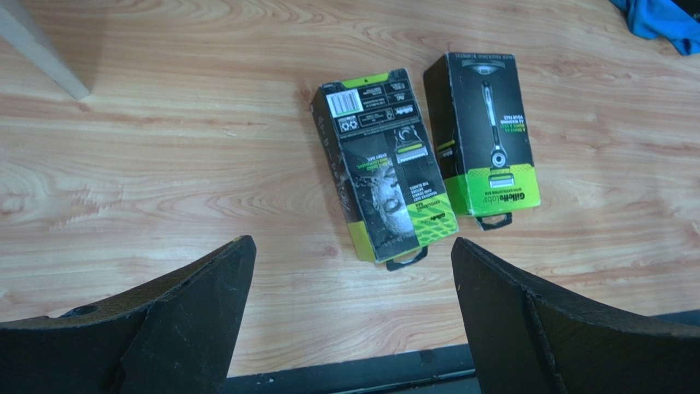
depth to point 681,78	59 cm.
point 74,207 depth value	31 cm.
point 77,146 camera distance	32 cm.
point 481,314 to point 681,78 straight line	74 cm.
